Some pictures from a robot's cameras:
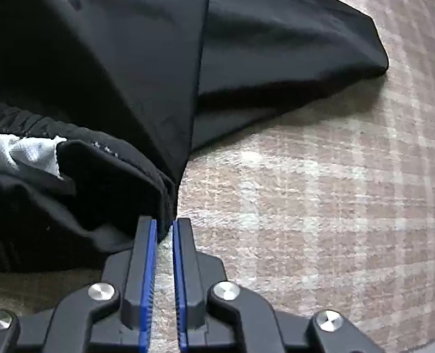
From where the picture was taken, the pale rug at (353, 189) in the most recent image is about 24.0 centimeters away.
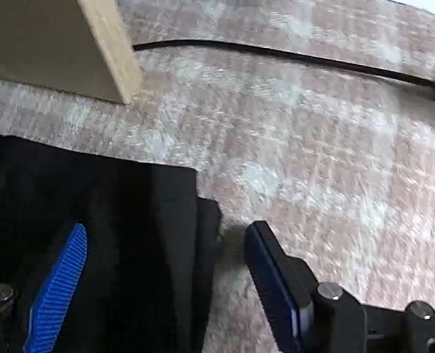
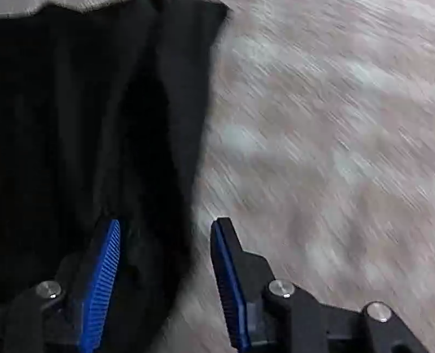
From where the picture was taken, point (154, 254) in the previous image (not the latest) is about 14.1 centimeters away.
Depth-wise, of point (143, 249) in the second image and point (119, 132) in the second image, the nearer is point (143, 249) in the second image.
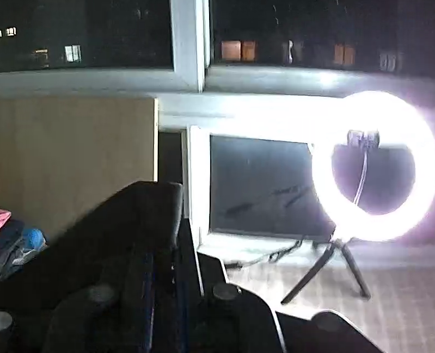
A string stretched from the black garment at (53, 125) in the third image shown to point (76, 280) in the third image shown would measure 10.6 centimeters.
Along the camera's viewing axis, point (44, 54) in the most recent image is 71.9 centimeters out.
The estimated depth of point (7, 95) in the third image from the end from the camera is 18.4 centimeters.
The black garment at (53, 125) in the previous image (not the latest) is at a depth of 15.7 centimeters.
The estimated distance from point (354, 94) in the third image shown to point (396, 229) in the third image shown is 6.2 centimeters.
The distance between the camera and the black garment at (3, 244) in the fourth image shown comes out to 60.4 centimeters.
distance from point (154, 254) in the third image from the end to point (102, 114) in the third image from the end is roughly 8.2 centimeters
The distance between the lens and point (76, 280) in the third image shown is 8.0 centimeters.
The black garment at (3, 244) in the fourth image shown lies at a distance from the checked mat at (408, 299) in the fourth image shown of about 92.3 centimeters.
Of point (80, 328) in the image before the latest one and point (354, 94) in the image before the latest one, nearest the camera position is point (80, 328) in the image before the latest one.
